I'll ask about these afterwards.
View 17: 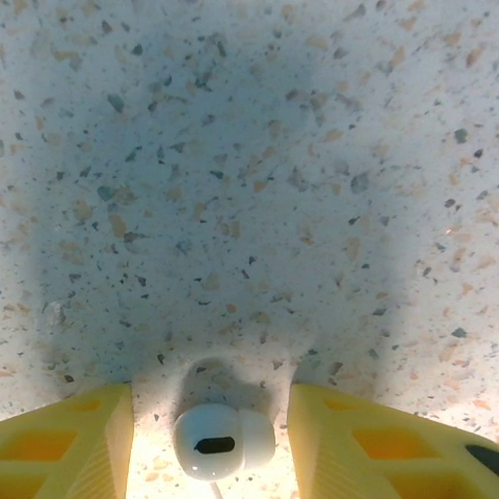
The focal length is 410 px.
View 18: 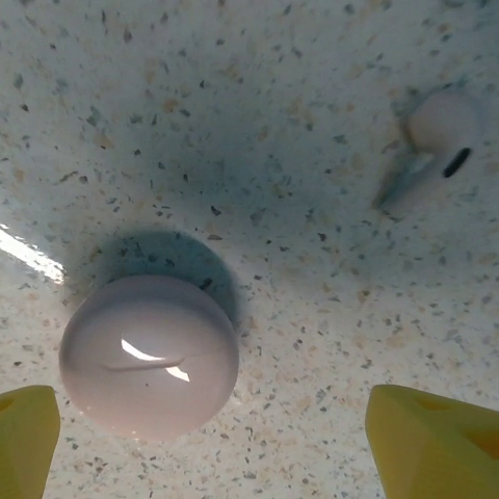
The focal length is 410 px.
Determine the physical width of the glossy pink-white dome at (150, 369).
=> 4.8 centimetres.
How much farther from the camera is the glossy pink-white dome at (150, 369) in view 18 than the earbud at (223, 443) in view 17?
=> 2.3 centimetres.
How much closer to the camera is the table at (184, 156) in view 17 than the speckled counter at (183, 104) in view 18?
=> 3.1 centimetres.
